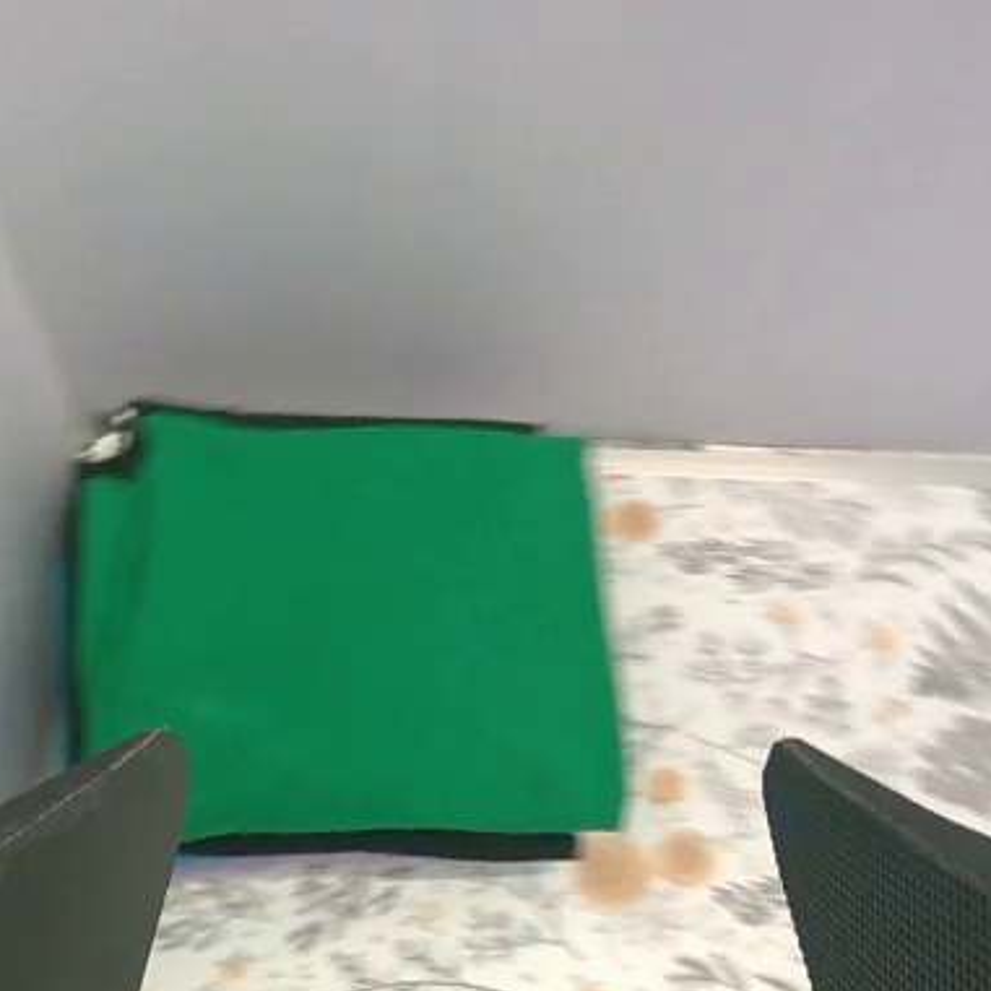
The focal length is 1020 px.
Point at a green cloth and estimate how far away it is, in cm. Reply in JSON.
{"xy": [355, 612], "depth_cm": 47.6}
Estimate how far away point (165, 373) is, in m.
0.57
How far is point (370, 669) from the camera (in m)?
0.47
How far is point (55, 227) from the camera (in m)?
0.46
